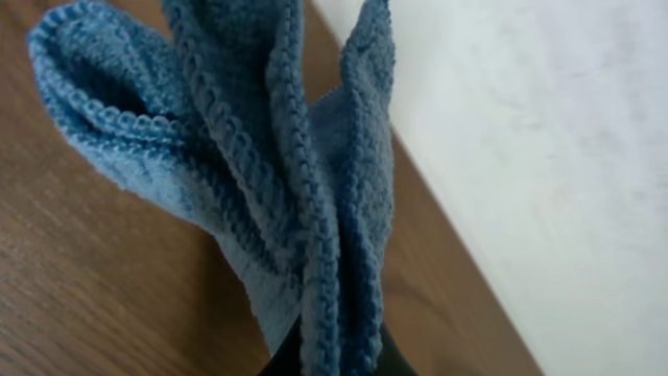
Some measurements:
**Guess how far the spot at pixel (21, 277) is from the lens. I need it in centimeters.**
Around 14.0 centimeters.

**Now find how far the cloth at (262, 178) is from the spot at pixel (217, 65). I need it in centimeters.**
Around 3.0 centimeters.

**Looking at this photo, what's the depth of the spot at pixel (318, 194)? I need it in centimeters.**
Around 7.7 centimeters.

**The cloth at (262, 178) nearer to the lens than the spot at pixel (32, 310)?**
Yes.

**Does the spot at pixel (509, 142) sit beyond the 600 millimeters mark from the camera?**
No.

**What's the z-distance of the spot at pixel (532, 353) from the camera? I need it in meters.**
Around 0.414 meters.

